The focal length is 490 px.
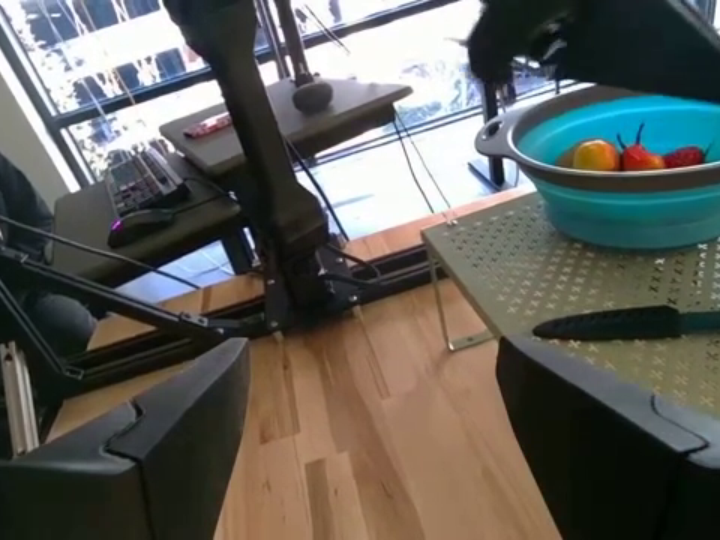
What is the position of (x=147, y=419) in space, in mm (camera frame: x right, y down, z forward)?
(-29, 20, 65)

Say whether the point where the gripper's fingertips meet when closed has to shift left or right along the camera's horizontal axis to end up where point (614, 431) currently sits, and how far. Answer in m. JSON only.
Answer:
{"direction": "right", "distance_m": 0.031}

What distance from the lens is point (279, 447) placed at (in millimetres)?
482

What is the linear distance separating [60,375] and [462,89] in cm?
348.3

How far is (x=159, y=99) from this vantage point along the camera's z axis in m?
3.205

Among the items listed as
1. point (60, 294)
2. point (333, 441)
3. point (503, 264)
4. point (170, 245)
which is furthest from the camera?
point (170, 245)

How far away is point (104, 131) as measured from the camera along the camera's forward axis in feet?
10.500

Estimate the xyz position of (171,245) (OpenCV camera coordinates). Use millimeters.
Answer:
(-341, -45, 861)

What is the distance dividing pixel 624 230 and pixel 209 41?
394 millimetres

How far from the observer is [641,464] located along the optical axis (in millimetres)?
66

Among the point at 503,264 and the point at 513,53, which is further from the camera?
the point at 503,264

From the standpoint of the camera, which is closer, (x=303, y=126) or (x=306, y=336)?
(x=306, y=336)

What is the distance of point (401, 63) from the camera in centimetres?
342.3

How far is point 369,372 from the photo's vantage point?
1.786 ft

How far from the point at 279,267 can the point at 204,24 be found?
0.955ft

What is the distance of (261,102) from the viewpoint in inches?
20.04

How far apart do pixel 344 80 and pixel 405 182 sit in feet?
6.431

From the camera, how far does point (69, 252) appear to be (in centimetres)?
86.8

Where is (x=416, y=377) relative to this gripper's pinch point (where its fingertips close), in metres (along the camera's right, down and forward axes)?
(0.054, 0.096, 0.413)

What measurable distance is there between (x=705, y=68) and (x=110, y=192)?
45.34 inches

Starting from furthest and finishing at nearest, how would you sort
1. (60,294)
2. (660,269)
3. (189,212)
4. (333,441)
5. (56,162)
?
(56,162)
(189,212)
(60,294)
(333,441)
(660,269)

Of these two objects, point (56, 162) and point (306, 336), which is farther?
point (56, 162)

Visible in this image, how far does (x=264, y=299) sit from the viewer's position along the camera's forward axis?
0.699 m

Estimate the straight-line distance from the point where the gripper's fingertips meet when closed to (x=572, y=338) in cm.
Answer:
23.6

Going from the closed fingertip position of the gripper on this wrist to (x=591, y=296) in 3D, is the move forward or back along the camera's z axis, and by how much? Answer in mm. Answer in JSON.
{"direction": "forward", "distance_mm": 226}

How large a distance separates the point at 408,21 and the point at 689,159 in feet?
10.947

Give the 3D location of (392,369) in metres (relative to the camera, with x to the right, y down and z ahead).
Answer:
(0.035, 0.110, 0.539)
